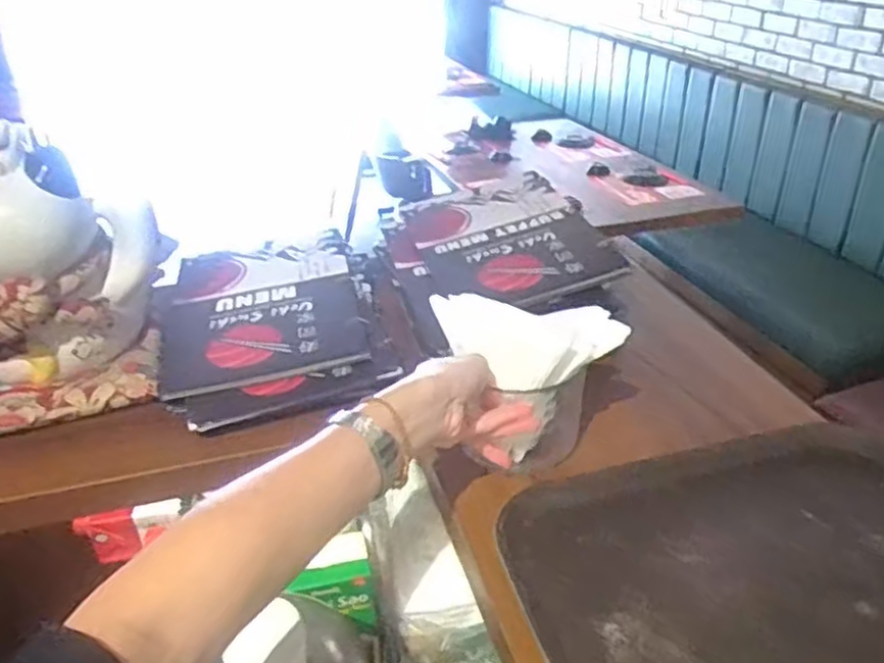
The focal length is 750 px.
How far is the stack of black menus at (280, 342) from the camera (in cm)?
80.8
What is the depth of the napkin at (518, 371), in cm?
62.1
